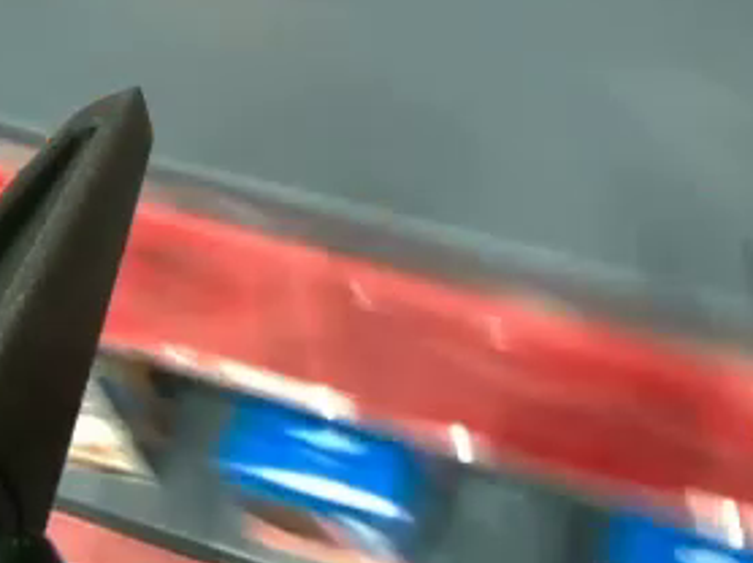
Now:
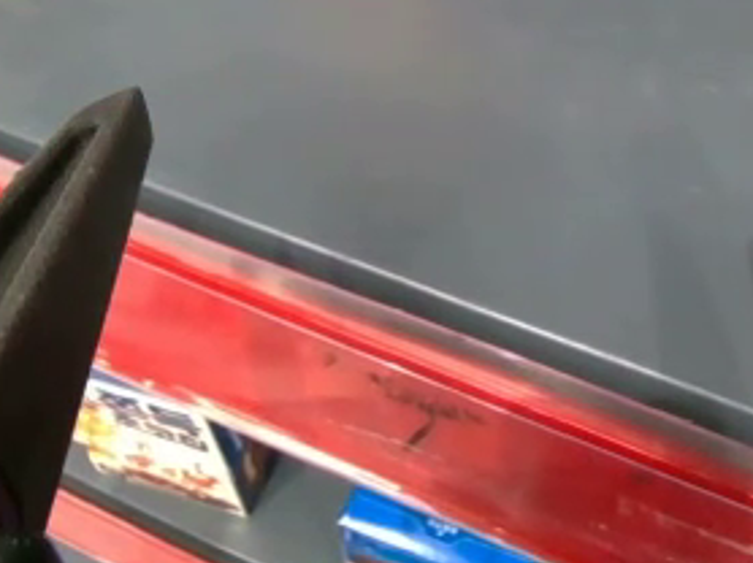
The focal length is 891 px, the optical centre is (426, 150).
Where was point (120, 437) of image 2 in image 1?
hidden
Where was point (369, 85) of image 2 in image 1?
[123, 15]
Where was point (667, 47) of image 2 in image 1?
out of view
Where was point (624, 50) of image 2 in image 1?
out of view
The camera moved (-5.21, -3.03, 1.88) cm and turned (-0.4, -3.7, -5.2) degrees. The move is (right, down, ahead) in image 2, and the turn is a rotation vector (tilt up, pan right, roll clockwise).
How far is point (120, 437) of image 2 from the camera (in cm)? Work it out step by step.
Same point in image 1: hidden, so can't triangulate
Depth by eye ≈ 53.6 cm
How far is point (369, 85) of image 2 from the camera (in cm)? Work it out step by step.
Same point in image 1: (123, 15)
Lens distortion: small
With the camera's turn undone = (123, 15) rotated by (0.4, 3.7, 5.2) degrees = (199, -13)
Parallax in x = 199 - 369 = -170 px
Pixels from centre = 199 - 426 = -227 px
Depth = (focal length × move right - pixels from centre × move ahead) / parallax = (891 × (-5.21) - (-227) × 1.88) / (-170) = (-4642.11 - (-426.76)) / (-170) = -4215.35 / (-170) = 24.8 cm
